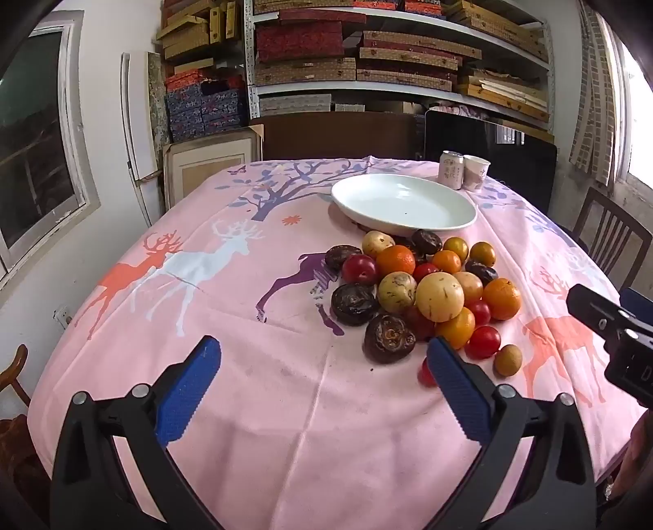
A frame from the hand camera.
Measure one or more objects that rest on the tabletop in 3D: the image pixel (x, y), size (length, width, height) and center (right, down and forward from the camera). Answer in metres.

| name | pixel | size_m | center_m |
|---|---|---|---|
| small brown fruit | [388, 339] | [0.041, 0.032, 0.024] | [0.052, 0.065, 0.197] |

